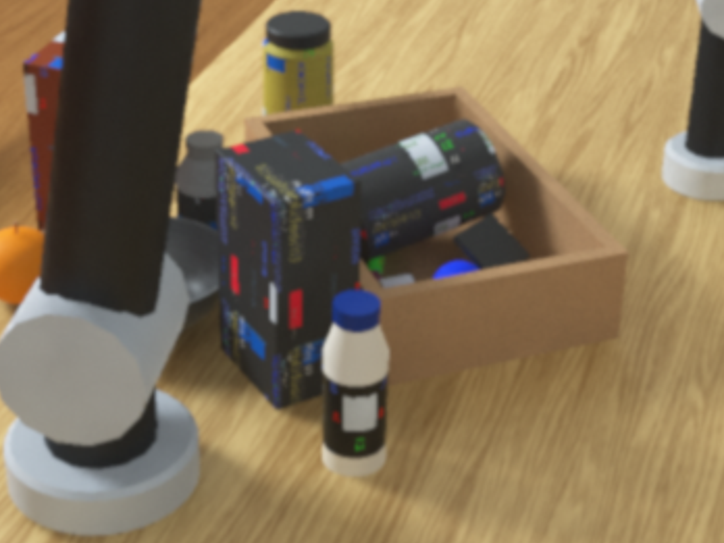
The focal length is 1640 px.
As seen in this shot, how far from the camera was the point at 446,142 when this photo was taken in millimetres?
1288

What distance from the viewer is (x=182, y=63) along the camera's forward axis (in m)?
0.90

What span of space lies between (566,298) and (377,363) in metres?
0.21

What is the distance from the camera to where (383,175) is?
1.27 m

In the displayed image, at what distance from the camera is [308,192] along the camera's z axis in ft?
3.53

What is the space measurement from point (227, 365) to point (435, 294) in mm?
164

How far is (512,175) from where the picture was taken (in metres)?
1.33

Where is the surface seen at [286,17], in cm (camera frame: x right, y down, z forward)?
(-6.5, -21.8, 140.3)

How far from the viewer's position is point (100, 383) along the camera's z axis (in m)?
0.98

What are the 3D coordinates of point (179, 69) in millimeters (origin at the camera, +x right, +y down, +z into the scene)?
(-100, -111, 904)

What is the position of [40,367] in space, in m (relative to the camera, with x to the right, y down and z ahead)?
(-0.191, 0.057, 0.979)

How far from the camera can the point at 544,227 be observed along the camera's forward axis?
50.99 inches

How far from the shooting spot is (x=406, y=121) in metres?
1.42

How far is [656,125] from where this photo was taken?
1.54 metres
